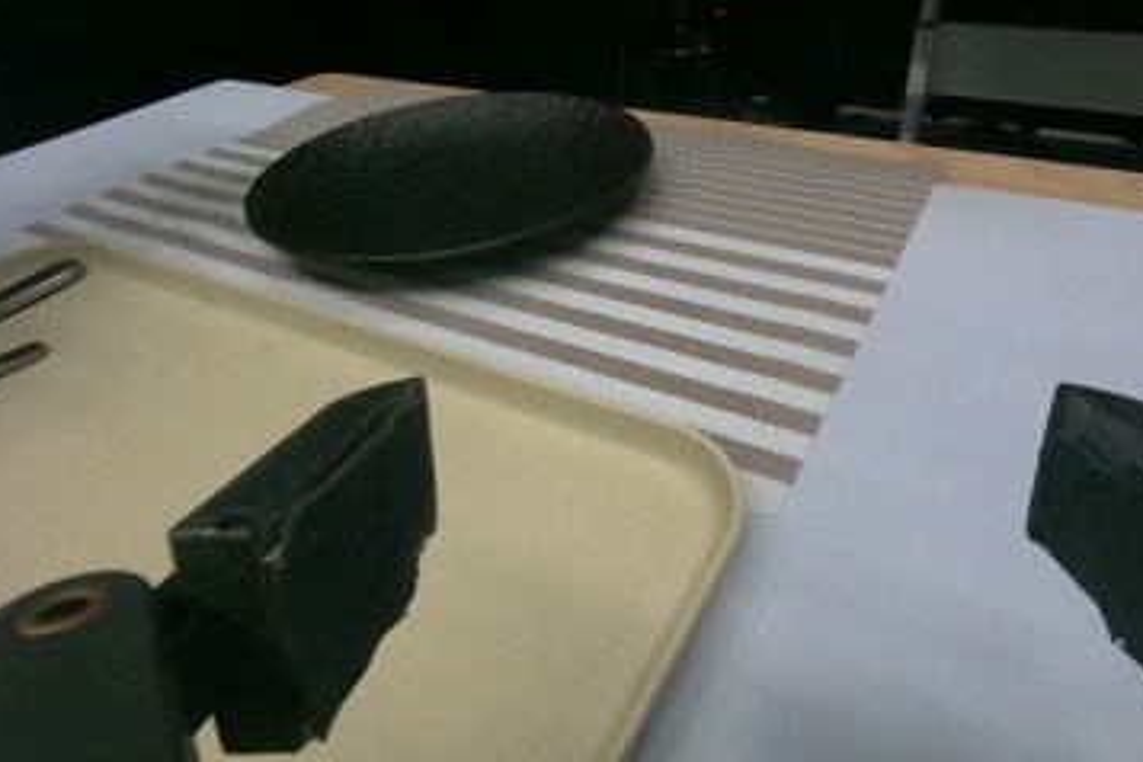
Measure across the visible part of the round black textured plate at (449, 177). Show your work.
Real span ≈ 20.5 cm
Edges: (246, 212), (650, 141)
Apparent span = √((650 − 246)² + (212 − 141)²) = 410 px
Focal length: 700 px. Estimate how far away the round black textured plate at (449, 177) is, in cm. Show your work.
Depth = focal length × real span / apparent span = 700 × 20.5 / 410 = 35.0 cm
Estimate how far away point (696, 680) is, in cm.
17.0
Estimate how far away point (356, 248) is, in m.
0.32
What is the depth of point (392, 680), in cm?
17.1
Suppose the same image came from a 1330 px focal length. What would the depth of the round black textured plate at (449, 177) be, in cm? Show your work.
Depth = focal length × real span / apparent span = 1330 × 20.5 / 410 = 66.5 cm
